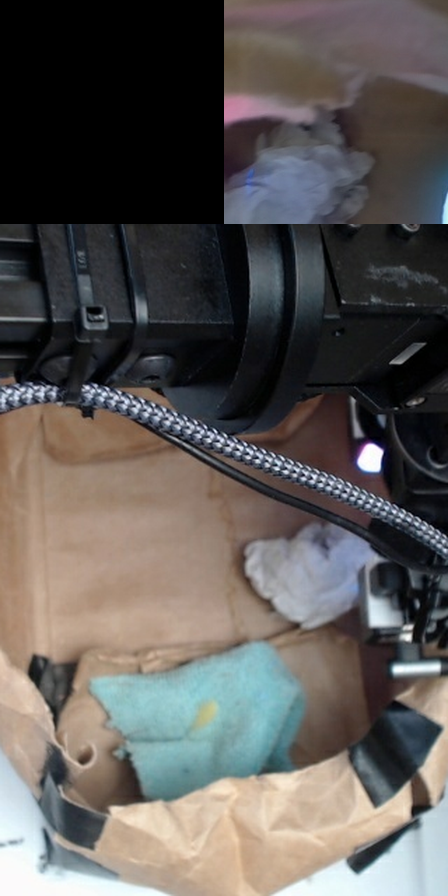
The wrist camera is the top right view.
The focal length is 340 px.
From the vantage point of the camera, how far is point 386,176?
0.15 m

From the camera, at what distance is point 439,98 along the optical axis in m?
0.15

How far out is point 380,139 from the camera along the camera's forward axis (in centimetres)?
14.7

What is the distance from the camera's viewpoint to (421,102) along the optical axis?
0.15 metres

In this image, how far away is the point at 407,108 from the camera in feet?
0.48

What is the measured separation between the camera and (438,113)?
0.15 meters
